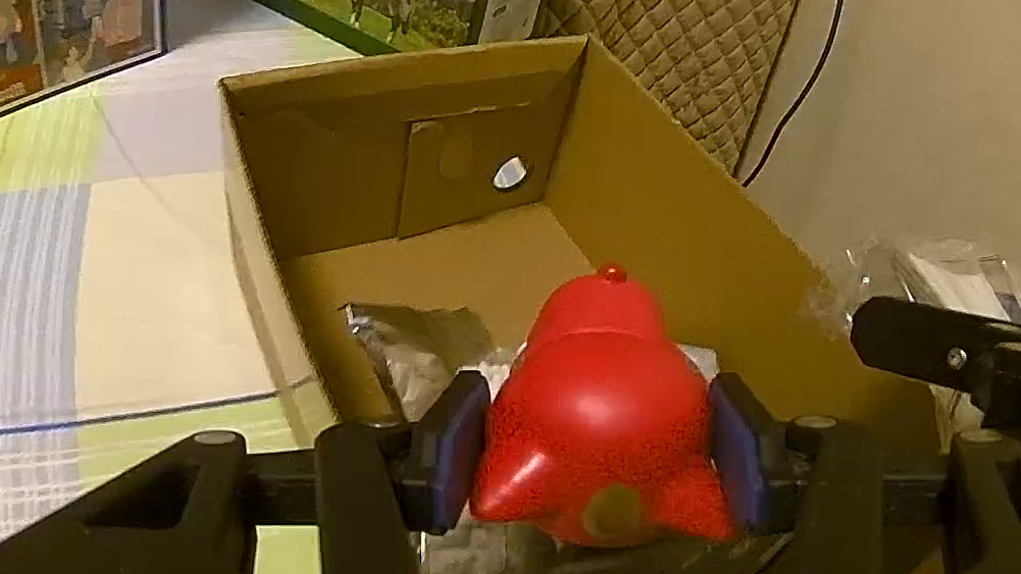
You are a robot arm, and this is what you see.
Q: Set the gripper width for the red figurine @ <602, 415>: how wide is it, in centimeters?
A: roughly 3.9 cm
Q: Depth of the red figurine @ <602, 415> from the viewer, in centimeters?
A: roughly 12.4 cm
